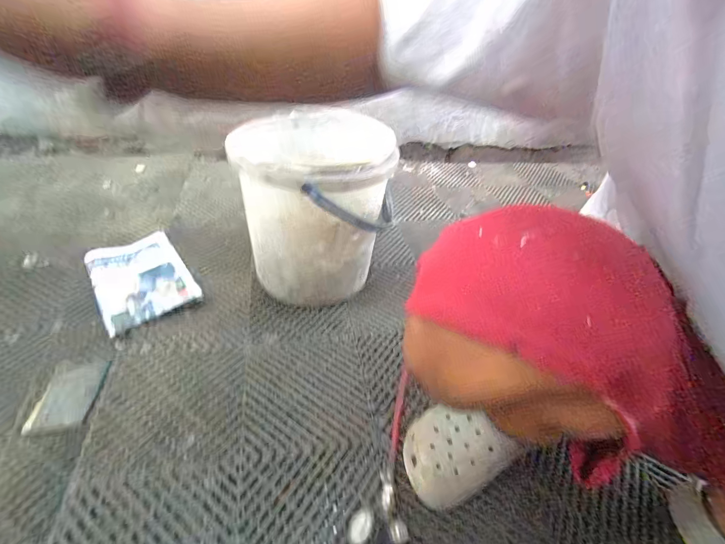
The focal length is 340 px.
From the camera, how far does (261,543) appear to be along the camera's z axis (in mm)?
419

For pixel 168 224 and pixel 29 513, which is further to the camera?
pixel 168 224

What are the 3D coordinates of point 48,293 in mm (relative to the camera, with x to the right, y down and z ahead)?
(-639, 44, 687)

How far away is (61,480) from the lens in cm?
44.5

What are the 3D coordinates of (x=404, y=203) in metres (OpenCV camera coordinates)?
(0.138, -0.227, 1.118)

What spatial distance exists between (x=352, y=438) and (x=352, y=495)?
0.075 m

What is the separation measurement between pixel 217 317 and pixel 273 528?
1.265 feet

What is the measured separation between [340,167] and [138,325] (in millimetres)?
456

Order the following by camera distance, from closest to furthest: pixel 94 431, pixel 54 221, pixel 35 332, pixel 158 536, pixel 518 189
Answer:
pixel 158 536 < pixel 94 431 < pixel 35 332 < pixel 54 221 < pixel 518 189

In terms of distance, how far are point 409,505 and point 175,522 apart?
0.997 feet

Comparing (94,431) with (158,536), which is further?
(94,431)

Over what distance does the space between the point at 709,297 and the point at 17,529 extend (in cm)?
72.1

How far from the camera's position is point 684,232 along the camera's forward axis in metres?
0.201

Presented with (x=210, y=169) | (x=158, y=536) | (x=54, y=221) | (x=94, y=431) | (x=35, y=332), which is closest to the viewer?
(x=158, y=536)

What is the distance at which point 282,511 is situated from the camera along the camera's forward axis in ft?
1.467

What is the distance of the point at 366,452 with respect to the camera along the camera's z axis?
0.515 meters

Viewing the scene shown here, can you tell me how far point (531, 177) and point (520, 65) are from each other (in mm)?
1278

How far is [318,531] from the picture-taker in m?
0.438

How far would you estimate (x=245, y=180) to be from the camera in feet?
1.828

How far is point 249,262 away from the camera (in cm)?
81.5

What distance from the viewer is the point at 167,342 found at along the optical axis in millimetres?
607

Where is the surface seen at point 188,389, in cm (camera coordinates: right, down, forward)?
(-28.3, 19.1, 54.9)
